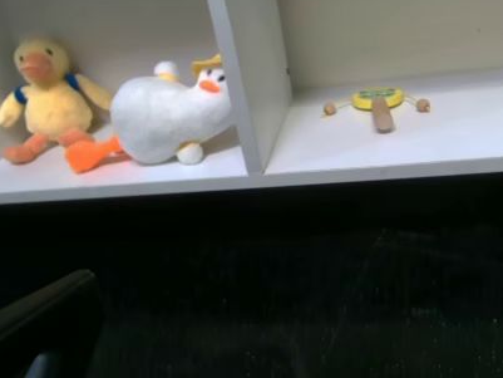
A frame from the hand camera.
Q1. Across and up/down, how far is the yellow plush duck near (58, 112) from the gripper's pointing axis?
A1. Left: 260 mm and down: 91 mm.

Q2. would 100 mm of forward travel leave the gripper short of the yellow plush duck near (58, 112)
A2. Yes.

